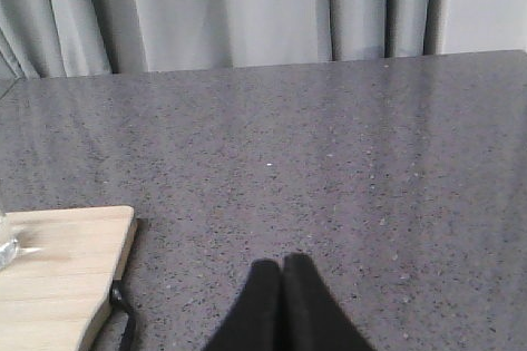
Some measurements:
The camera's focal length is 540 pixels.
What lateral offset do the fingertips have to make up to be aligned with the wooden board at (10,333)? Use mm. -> Left 169 millimetres.
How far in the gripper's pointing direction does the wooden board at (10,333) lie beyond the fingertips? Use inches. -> 7 inches.
